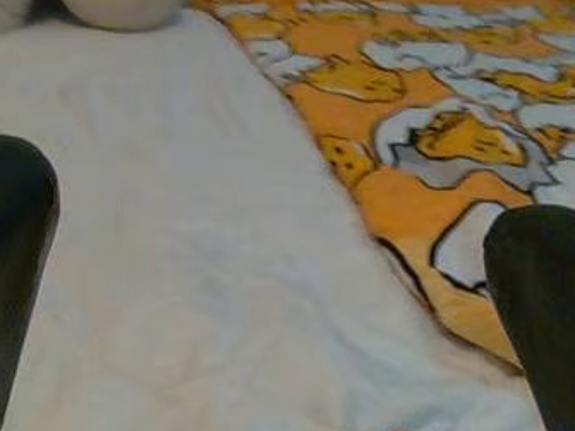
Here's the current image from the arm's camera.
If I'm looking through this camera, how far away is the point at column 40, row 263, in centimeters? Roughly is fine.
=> 10 cm
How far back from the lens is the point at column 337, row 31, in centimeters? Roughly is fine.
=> 109 cm
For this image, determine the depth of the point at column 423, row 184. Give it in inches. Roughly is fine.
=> 25 in
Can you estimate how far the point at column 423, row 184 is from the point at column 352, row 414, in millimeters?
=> 285 mm
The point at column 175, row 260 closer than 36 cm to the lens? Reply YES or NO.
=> NO
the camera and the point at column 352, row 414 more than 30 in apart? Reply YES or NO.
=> NO
